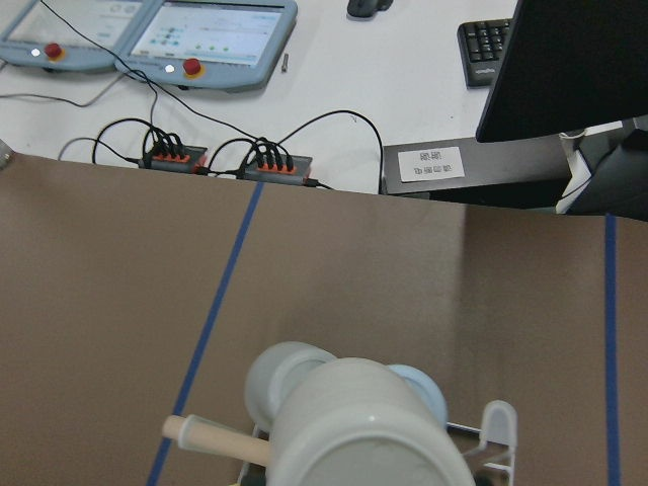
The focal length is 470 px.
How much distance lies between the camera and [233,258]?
1.780 feet

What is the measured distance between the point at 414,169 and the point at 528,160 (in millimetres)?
142

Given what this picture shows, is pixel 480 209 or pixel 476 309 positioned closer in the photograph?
pixel 476 309

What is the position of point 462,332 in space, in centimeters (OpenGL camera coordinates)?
(13.7, -9.1, -46.9)

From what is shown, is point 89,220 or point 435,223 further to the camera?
point 89,220

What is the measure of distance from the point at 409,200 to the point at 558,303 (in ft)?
0.63

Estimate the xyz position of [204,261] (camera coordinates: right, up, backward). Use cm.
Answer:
(-14.1, -2.4, -54.5)

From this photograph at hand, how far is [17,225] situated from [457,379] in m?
0.57

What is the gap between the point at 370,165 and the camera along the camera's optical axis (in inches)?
27.92

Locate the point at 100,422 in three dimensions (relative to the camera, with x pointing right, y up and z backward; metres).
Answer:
(-0.226, -0.183, -0.471)

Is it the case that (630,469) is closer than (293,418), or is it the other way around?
(293,418)

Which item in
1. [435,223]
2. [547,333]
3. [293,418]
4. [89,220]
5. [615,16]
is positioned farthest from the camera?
[89,220]

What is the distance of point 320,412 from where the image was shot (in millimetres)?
156

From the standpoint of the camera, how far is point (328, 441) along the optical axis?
0.482 ft

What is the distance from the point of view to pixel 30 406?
1.602 ft

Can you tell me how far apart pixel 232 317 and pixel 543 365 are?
316 millimetres

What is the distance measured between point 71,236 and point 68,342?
0.14m

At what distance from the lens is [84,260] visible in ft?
1.86

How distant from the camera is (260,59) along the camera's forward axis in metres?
0.81

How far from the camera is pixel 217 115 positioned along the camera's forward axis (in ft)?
2.62

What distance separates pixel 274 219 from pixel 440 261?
0.654 feet

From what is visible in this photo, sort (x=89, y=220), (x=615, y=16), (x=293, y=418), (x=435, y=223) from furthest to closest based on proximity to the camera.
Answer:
(x=89, y=220)
(x=435, y=223)
(x=615, y=16)
(x=293, y=418)

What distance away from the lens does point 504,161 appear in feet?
1.97
